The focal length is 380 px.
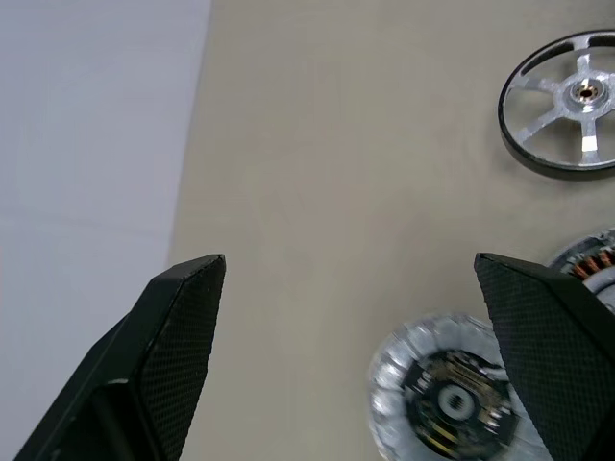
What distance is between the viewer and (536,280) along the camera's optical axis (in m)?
0.075

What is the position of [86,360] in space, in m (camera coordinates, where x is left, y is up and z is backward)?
(0.036, -0.020, -0.061)

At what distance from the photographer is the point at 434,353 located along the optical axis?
8.12 inches

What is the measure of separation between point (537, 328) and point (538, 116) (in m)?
0.217

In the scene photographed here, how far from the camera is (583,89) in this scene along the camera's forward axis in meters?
0.214

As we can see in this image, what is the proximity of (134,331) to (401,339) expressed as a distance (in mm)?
177

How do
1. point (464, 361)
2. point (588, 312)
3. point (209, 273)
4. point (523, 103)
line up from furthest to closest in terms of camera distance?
point (523, 103), point (464, 361), point (209, 273), point (588, 312)

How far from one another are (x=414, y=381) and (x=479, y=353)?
39 mm

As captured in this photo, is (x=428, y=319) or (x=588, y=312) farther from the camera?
(x=428, y=319)

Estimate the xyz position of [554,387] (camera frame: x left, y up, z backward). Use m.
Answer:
(-0.046, -0.028, -0.069)

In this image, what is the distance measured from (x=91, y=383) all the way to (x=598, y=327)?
0.082m

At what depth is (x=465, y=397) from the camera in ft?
0.647

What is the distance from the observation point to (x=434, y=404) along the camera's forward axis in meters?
0.205

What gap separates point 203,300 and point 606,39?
0.876ft

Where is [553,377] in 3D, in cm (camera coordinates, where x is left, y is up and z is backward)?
(-4.6, -2.7, -7.0)

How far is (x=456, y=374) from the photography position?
0.659ft

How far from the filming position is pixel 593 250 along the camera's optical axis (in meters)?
0.192

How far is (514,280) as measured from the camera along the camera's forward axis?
3.31 inches

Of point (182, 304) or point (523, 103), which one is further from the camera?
point (523, 103)

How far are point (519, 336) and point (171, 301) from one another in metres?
0.073

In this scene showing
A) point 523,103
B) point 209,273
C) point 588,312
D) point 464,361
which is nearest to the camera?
point 588,312

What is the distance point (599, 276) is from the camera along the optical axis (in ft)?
0.610

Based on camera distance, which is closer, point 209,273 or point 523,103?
point 209,273
